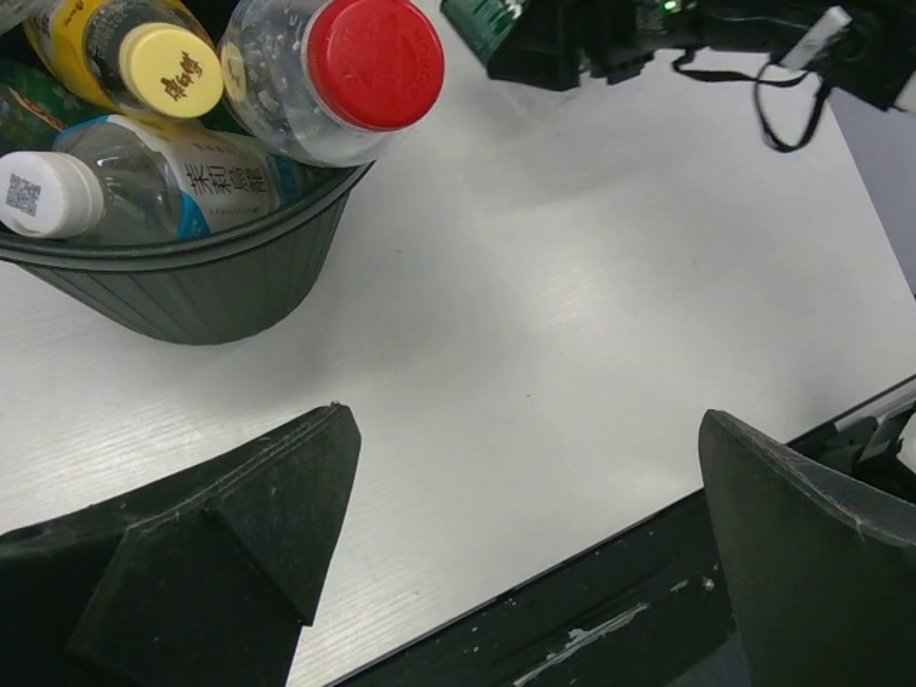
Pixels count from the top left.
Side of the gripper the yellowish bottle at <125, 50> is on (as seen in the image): left
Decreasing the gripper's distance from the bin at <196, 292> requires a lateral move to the left.
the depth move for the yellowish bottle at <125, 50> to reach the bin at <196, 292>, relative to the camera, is farther
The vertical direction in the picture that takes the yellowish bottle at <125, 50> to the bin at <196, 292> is down.
